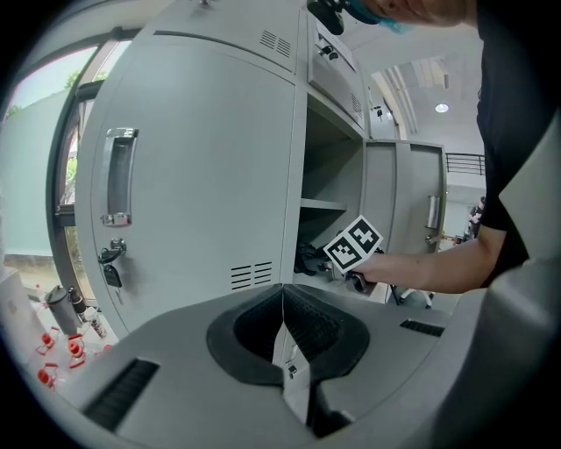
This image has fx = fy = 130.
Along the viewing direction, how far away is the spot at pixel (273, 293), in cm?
9.3 centimetres.

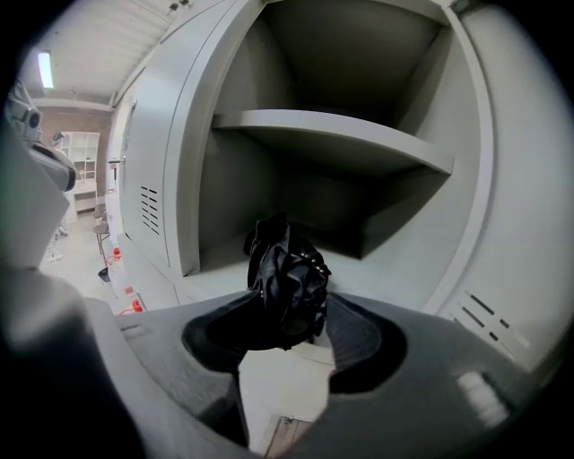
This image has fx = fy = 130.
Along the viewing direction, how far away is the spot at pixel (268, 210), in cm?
41.4 centimetres.

